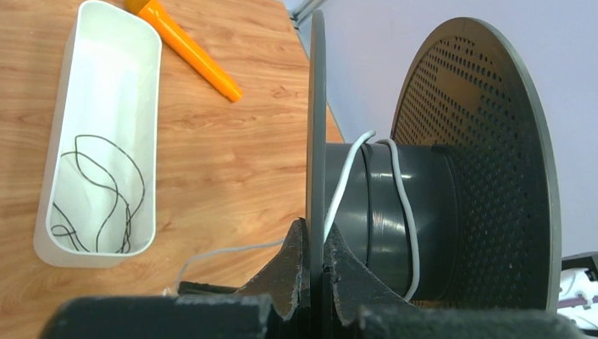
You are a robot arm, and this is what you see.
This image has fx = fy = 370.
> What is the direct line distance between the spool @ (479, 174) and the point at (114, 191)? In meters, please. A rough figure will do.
Straight line: 0.46 meters.
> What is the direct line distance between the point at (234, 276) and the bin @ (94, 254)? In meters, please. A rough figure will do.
Straight line: 0.22 meters.
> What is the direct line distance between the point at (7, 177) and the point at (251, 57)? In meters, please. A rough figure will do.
Straight line: 0.51 meters.
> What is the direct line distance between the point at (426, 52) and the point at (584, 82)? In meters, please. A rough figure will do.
Straight line: 0.64 meters.
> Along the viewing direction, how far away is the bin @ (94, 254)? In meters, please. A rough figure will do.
Estimated at 0.37 meters.
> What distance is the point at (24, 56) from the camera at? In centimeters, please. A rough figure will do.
It's 49 centimeters away.
